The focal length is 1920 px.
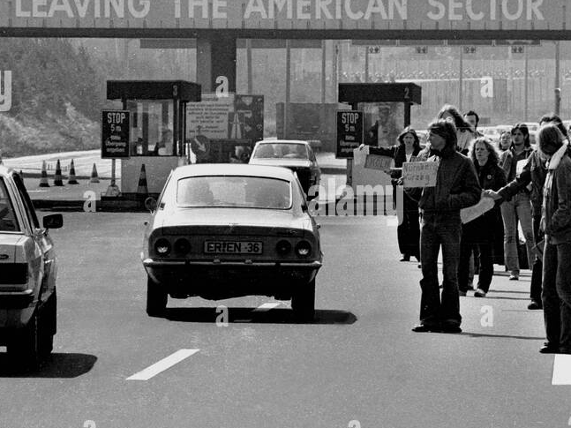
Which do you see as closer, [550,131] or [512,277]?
[550,131]

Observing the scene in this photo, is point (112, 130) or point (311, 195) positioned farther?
point (112, 130)

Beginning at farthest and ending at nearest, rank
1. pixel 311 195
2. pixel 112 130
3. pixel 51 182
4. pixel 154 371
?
pixel 51 182
pixel 112 130
pixel 311 195
pixel 154 371

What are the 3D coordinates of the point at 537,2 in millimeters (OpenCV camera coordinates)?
(8320, -7010, 63450)

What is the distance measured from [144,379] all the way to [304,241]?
4368 mm

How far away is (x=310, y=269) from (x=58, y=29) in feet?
175

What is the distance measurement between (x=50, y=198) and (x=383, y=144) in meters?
7.87

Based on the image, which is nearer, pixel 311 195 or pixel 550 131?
pixel 550 131

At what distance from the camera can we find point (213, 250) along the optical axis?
16.1 meters

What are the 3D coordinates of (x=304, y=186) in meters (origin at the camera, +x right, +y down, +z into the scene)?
(0.42, -0.59, 41.71)

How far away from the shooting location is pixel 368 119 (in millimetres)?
44874

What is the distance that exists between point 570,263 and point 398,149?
28.7ft

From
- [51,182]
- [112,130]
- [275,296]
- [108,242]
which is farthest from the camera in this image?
[51,182]

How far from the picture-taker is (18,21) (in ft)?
220

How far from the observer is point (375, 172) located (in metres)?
47.5

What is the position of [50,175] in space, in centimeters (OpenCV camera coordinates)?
(-875, -145, 7209)

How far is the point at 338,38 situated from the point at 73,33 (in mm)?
9728

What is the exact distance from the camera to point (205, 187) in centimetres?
1748

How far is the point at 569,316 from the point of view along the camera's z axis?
1380 centimetres

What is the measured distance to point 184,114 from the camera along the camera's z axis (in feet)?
147

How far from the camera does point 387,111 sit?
44.8 meters

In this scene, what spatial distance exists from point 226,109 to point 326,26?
18.3m

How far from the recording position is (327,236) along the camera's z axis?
99.1 ft
